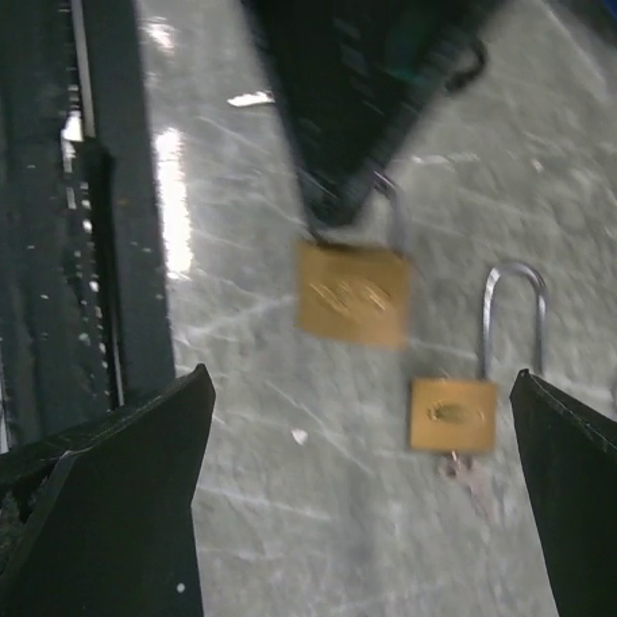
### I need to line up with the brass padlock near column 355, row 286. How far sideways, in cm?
0.2 centimeters to the left.

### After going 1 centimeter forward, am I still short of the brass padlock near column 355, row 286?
Yes.

